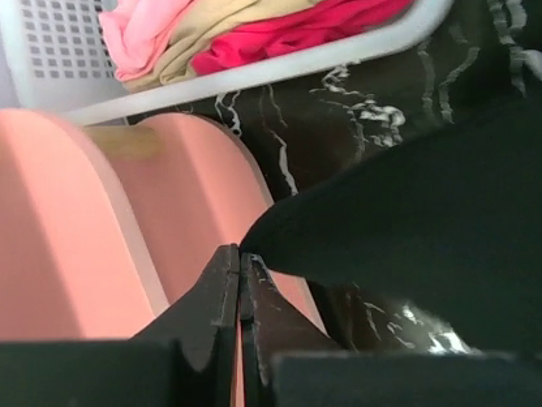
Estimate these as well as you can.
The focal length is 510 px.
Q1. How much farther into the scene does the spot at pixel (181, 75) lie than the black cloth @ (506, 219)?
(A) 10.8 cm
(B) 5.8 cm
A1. (B)

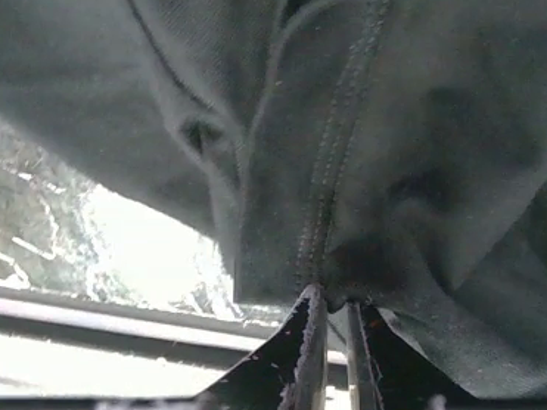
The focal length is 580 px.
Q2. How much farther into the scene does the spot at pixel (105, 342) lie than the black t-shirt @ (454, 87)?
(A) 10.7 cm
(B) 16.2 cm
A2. (B)

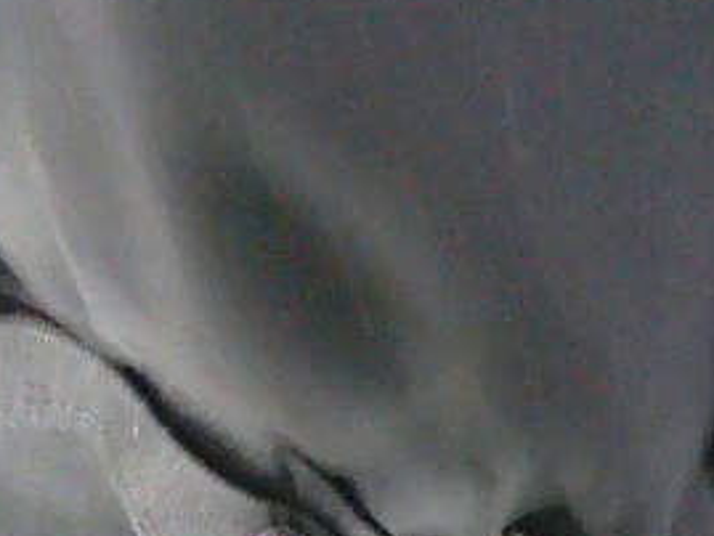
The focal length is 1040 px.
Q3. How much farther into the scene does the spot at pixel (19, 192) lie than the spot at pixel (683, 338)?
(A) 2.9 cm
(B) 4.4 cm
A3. (A)

